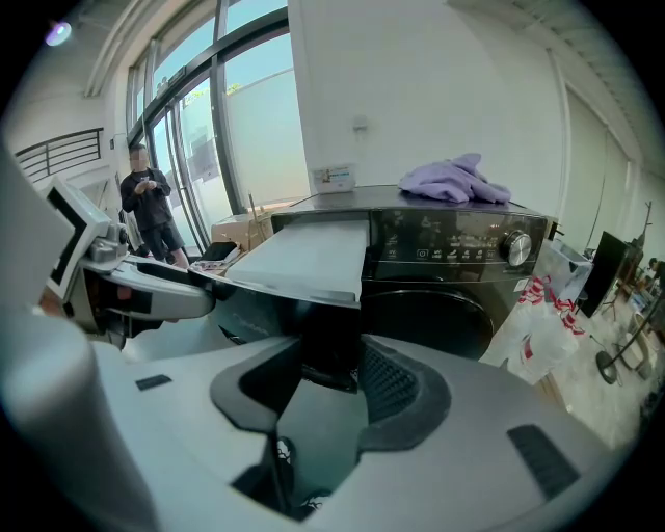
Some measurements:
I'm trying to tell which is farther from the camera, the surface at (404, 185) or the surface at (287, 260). the surface at (404, 185)
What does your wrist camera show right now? I see a front-loading laundry machine with a bundle of cloth on top, in a bright room with tall windows and a person standing in the background to the left.
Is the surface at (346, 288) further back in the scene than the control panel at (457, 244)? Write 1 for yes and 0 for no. 0
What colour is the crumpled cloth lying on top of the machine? The cloth is light purple.
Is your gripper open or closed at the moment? My gripper is open, with a gap between its two dark-padded fingers.
